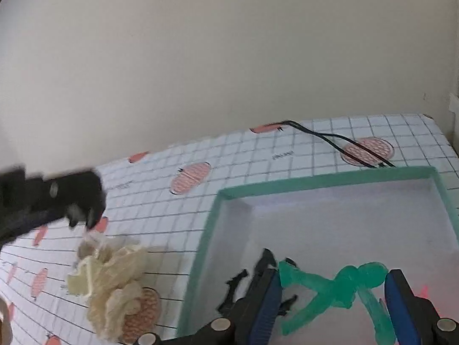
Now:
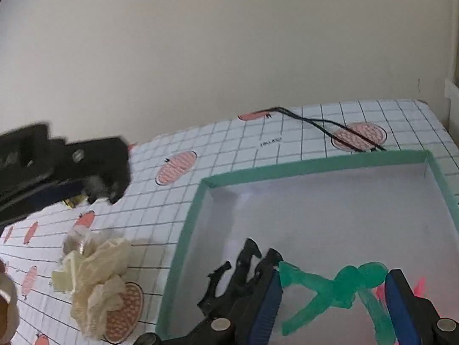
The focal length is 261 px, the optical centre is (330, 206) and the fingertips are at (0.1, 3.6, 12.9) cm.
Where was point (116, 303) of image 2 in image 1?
[133, 307]
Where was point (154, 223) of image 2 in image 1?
[170, 231]
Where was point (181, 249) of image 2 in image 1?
[200, 257]
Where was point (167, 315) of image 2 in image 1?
[187, 320]
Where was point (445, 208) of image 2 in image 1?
[448, 221]
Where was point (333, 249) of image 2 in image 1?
[341, 257]
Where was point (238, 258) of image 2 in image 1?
[256, 267]
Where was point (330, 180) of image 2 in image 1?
[340, 194]
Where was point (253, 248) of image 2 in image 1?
[269, 257]
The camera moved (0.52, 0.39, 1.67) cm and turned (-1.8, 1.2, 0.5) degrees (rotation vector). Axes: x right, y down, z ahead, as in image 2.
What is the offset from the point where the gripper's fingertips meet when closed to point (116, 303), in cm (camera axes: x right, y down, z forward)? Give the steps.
Match in image 1: (133, 307)
Lens distortion: too large to triangulate
Depth ~ 16.2 cm
Right of the camera ~ -19.2 cm
Down from the camera ~ 8.7 cm
Offset = (right, down, depth) - fingertips = (-19.2, 8.7, 16.2) - (0.1, 3.6, 12.9) = (-19.3, 5.1, 3.3) cm
Would closing now pinch that exact spot? no
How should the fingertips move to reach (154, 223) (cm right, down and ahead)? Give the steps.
Match in image 1: (170, 231)
Lens distortion: too large to triangulate
Depth ~ 25.4 cm
Right of the camera ~ -20.5 cm
Down from the camera ~ 2.0 cm
Offset = (right, down, depth) - fingertips = (-20.5, 2.0, 25.4) - (0.1, 3.6, 12.9) = (-20.6, -1.6, 12.5) cm
Would closing now pinch that exact spot? no
